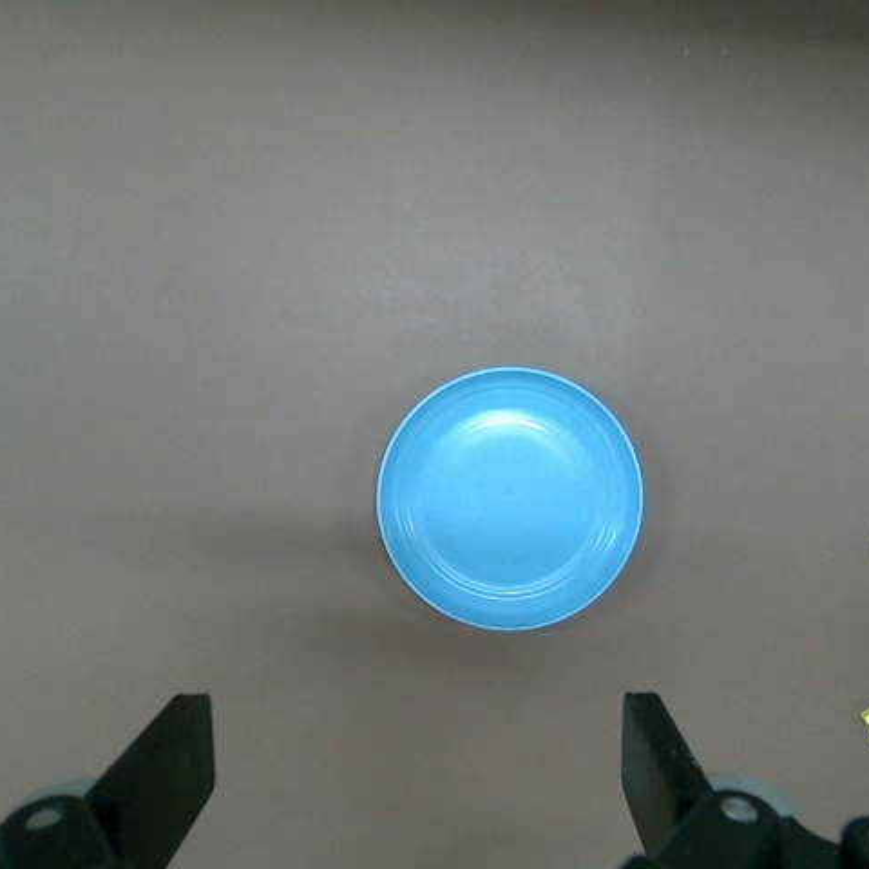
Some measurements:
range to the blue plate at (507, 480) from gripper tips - 37.9 centimeters
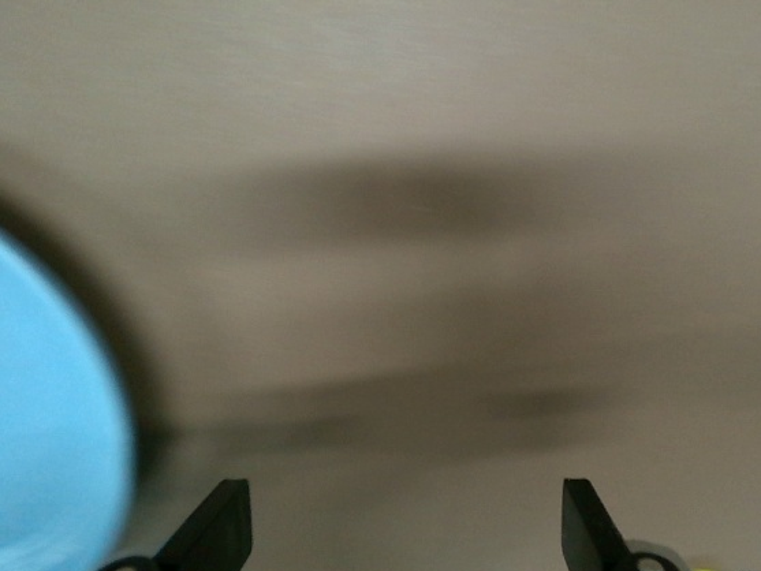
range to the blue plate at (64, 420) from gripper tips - 13.4 centimeters
